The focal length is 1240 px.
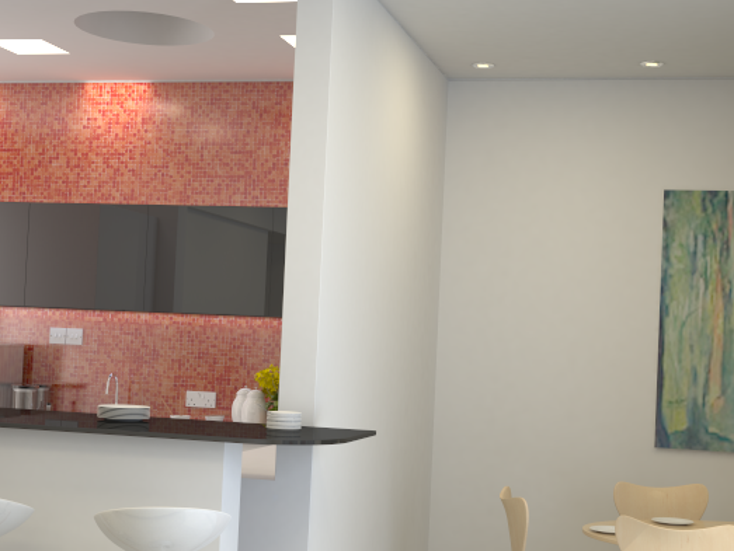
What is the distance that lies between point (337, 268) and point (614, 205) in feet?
8.30

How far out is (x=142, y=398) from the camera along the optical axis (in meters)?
8.00

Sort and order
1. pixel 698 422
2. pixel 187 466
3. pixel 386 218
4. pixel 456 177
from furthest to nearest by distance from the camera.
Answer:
pixel 456 177
pixel 698 422
pixel 386 218
pixel 187 466

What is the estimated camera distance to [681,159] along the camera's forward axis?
23.7 ft

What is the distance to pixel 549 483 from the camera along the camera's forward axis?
24.0 feet

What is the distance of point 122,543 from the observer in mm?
4088

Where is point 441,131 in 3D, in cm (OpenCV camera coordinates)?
(45, -86, 745)

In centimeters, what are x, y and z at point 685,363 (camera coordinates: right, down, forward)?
(184, 51, 713)

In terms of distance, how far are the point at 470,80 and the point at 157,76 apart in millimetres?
2007

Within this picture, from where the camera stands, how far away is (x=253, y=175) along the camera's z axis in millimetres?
7896

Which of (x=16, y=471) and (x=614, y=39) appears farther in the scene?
(x=614, y=39)

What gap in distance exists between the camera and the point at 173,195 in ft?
26.3

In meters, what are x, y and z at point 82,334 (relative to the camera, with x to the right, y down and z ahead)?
(-1.85, 0.38, 8.13)

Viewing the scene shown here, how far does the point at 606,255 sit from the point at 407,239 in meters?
1.36

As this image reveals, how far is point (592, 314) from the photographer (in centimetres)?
731

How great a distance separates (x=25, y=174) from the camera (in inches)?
327

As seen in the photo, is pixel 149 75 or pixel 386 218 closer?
pixel 386 218

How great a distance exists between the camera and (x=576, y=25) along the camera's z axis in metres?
6.22

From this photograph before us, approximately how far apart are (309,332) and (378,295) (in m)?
1.00

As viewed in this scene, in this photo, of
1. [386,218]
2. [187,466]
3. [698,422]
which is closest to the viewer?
[187,466]

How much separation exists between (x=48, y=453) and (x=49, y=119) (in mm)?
4045

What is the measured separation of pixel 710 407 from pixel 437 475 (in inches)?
65.6

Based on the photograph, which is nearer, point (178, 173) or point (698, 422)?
point (698, 422)
